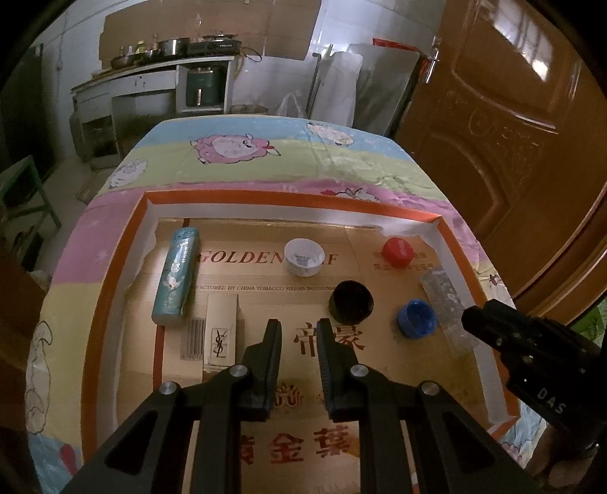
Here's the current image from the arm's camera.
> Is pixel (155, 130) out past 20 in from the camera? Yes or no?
No.
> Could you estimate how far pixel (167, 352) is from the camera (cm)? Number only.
12.1
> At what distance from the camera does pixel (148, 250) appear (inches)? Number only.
6.4
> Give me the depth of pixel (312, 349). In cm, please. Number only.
14.2
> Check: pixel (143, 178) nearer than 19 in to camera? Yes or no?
Yes.
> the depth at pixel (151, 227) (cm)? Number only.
17.1
